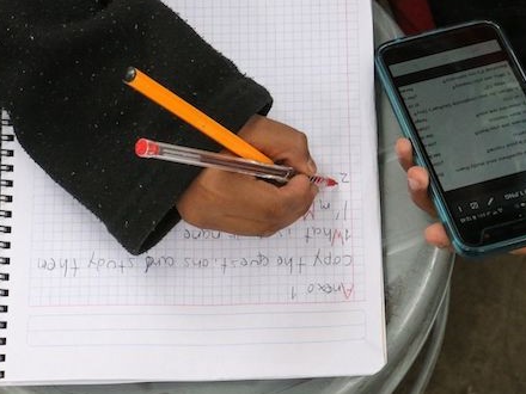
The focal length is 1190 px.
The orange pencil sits 26.1in from the camera.
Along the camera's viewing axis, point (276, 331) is 28.8in out.
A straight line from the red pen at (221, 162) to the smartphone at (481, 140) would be 7.1in long.
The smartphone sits 29.5in from the camera.
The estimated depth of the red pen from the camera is 26.1in.
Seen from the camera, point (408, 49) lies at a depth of 29.8in.
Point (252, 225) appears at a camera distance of 27.7in.
